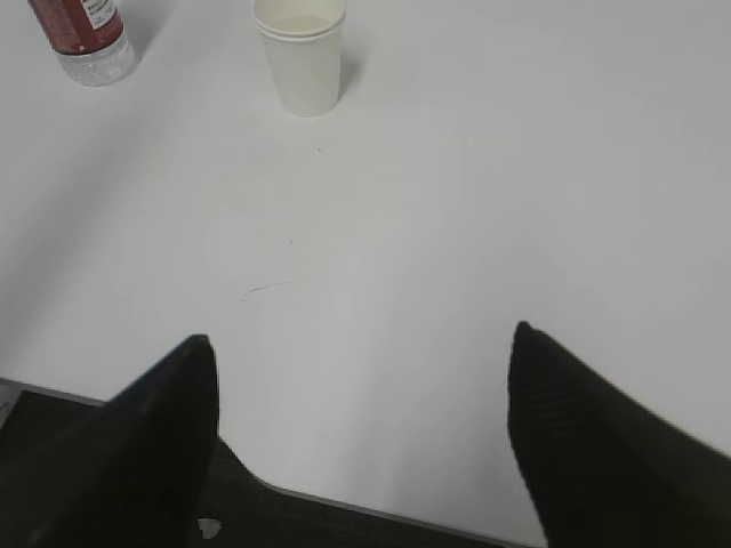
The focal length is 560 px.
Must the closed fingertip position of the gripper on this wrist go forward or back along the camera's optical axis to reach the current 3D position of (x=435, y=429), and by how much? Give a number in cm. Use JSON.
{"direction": "forward", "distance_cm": 22.0}

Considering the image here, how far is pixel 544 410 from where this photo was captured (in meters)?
0.102

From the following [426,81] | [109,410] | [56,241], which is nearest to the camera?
[109,410]

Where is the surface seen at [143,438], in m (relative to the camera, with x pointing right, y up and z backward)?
(-0.033, -0.027, -0.083)

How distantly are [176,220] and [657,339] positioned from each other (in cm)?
35.3

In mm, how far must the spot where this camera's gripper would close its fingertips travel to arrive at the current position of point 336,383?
245

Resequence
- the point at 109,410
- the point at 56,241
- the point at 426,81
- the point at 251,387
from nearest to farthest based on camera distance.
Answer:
the point at 109,410 → the point at 251,387 → the point at 56,241 → the point at 426,81

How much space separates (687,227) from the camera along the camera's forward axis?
426mm

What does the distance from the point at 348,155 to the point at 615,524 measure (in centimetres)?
41.4

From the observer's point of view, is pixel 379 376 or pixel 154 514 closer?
pixel 154 514

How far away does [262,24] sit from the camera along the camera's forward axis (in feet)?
1.378

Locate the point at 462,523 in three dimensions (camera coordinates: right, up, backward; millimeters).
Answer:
(52, -149, -312)

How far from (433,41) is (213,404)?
0.515 meters

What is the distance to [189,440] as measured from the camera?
0.102 m

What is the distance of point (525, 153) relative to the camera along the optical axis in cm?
47.1

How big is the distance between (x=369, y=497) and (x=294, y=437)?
0.185ft

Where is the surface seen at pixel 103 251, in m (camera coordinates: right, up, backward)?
(-0.196, 0.001, -0.417)

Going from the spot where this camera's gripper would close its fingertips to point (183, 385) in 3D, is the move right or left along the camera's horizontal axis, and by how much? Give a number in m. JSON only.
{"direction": "left", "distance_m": 0.031}

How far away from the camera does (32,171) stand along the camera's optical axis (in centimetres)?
46.2

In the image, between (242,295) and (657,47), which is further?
(657,47)

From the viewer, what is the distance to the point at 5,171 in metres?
0.462

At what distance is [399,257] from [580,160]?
18.2 cm

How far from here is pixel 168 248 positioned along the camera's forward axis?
418 mm

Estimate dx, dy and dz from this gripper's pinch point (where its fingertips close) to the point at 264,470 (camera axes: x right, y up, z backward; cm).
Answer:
(-5.9, -10.2, -20.8)

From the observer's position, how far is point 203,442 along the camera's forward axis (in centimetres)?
11.0

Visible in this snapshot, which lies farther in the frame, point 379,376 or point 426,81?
point 426,81
